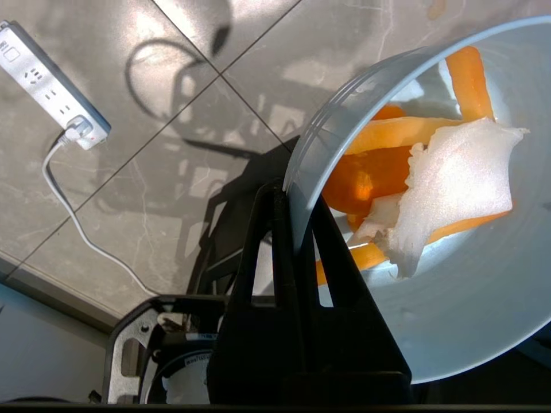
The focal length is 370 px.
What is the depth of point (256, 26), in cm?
62.7
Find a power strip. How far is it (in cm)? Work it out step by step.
Pixel: (11, 47)
Opposite edges: (35, 99), (62, 72)
Size in the image = √((62 - 35)² + (99 - 72)²) = 38 px
Actual size ≈ 6.2 cm
Distance from the camera = focal length × actual size / size in the image = 370 × 6.2 / 38 = 60.4 cm
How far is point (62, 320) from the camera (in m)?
0.88
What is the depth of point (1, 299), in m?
0.76
